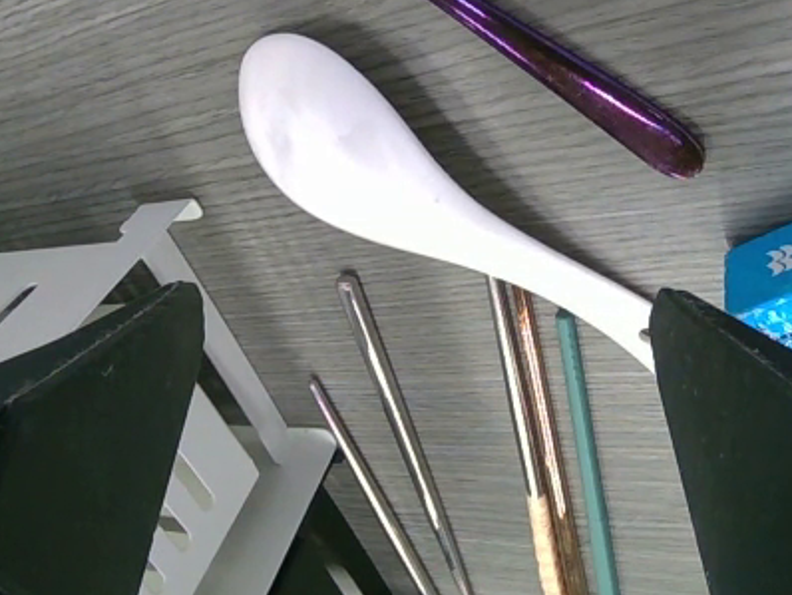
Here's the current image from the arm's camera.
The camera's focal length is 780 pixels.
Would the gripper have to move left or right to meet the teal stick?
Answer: Right
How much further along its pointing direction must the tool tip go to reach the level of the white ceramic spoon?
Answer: 39 mm
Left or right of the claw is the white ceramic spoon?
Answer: Left
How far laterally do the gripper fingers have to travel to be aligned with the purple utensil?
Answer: 37 mm right
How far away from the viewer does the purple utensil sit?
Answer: 160 mm
